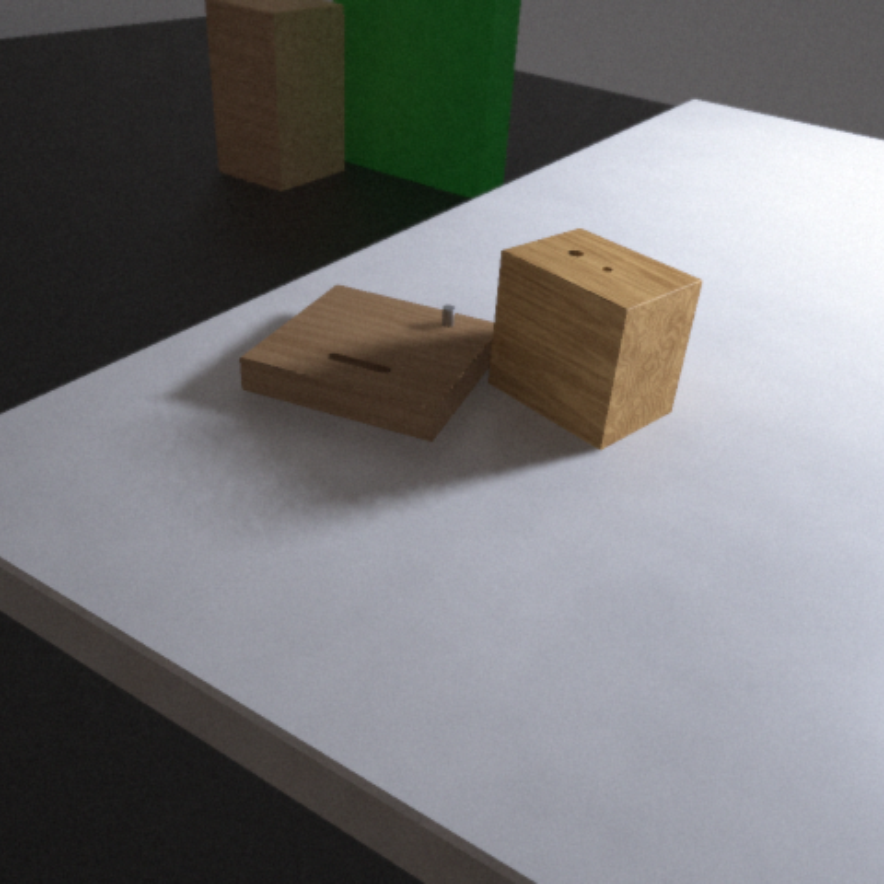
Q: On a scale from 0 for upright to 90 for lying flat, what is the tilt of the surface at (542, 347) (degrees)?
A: 0
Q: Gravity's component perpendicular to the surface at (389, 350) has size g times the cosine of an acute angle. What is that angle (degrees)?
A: 0
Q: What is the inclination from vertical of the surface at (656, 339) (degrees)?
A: 0
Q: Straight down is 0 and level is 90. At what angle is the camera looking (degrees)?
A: 56
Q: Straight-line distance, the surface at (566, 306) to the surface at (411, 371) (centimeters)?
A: 8
